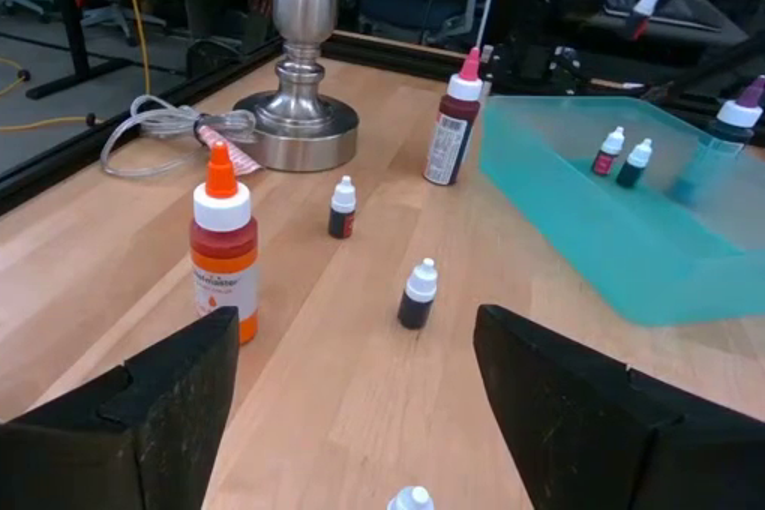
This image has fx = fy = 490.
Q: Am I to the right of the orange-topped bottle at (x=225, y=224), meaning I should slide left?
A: yes
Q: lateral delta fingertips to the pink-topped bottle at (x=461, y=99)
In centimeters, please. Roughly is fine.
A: right by 11 cm
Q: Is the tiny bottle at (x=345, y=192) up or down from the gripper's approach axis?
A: down
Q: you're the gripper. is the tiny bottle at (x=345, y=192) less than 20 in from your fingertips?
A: yes
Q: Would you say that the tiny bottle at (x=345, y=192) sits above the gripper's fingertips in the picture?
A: yes
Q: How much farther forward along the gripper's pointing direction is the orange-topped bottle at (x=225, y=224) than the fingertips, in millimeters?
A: around 126 mm
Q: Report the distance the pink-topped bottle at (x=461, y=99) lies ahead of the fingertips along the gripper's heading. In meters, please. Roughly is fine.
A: around 0.33 m
